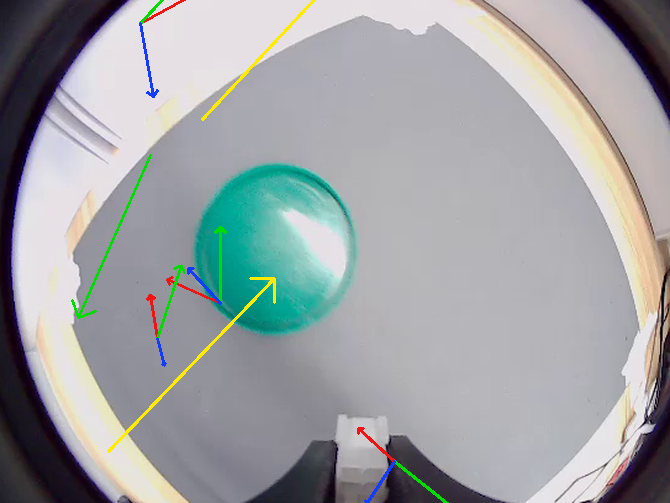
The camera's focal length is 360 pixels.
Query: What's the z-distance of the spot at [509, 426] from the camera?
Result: ~0.159 meters
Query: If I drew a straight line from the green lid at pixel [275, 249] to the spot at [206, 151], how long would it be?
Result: ~0.078 meters
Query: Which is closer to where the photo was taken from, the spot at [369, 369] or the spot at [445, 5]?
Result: the spot at [369, 369]
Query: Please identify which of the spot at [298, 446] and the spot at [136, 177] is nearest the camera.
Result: the spot at [298, 446]
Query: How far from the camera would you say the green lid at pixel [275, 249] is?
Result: ~0.176 meters
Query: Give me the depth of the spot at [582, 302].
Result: ~0.167 meters
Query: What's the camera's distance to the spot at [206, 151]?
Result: ~0.189 meters
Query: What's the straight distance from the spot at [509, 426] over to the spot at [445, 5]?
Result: ~0.335 meters
